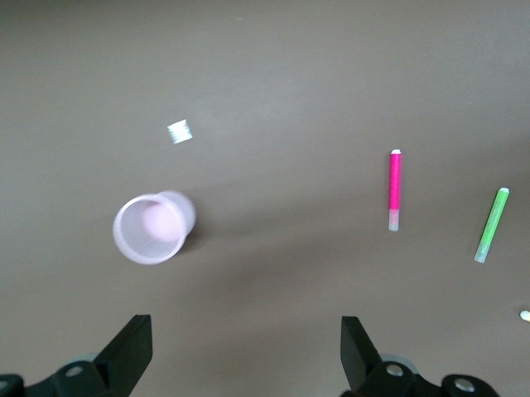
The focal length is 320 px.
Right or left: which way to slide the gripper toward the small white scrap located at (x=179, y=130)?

The small white scrap located at (x=179, y=130)? left.

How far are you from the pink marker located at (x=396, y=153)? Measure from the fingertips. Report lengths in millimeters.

Something like 430 millimeters.

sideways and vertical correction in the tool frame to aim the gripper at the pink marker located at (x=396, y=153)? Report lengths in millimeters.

You'd move 214 millimeters right and 109 millimeters up.

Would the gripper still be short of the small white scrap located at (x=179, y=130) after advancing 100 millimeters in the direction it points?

yes

